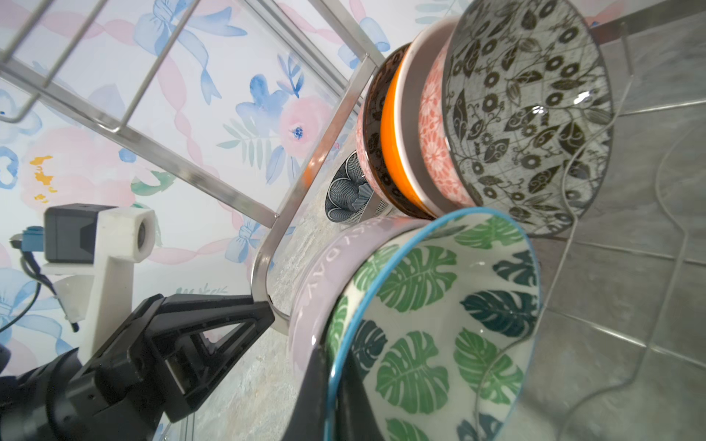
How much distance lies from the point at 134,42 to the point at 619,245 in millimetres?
667

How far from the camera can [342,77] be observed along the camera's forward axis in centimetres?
56.7

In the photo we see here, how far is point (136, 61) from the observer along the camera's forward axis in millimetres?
436

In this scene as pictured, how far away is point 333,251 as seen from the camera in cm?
10.7

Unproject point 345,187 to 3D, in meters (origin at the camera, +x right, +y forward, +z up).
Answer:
(0.016, 0.372, 0.046)

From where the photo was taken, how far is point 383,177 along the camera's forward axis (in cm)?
15.5

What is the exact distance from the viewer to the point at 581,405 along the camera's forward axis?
0.136 m

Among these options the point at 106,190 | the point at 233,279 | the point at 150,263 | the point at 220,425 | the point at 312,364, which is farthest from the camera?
the point at 233,279

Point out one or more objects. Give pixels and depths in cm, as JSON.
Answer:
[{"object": "green-leaf bowl", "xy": [439, 324], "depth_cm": 14.6}]

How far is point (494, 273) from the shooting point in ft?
0.416

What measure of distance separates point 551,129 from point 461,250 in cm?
10.4

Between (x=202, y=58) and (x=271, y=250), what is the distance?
476mm

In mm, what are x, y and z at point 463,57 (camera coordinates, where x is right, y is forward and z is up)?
(74, 140, 86)

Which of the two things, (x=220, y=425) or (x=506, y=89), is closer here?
(x=506, y=89)

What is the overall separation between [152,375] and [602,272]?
293 millimetres

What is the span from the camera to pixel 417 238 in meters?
0.085

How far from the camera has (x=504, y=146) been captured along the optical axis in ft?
0.548

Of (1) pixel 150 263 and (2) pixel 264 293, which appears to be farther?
(1) pixel 150 263
